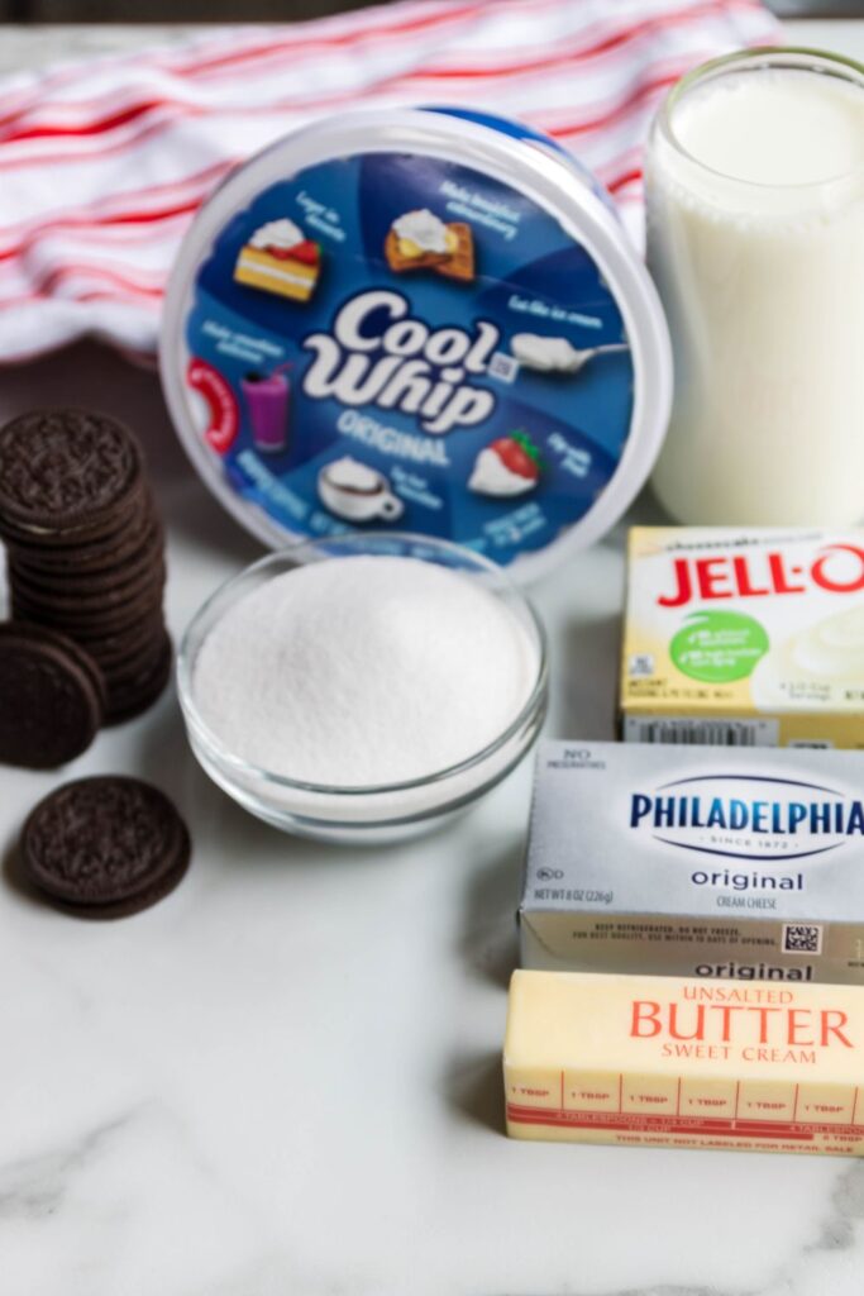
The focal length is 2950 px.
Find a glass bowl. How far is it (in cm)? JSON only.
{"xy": [362, 801], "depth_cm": 78.1}
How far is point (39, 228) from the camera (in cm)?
93.3
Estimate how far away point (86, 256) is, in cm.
91.8
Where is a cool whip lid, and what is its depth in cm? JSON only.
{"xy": [418, 338], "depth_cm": 84.1}
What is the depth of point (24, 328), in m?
0.906
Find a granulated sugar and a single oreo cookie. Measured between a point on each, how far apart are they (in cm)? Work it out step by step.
Granulated sugar: pixel (364, 670), depth ≈ 79.2 cm
Single oreo cookie: pixel (105, 846), depth ≈ 79.7 cm
Offset across the image ≈ 8.5 cm
Depth offset = 79.7 - 79.2 = 0.5 cm
Distance = √(offset across the image² + depth offset²) = √(8.5² + 0.5²) = 8.5 cm
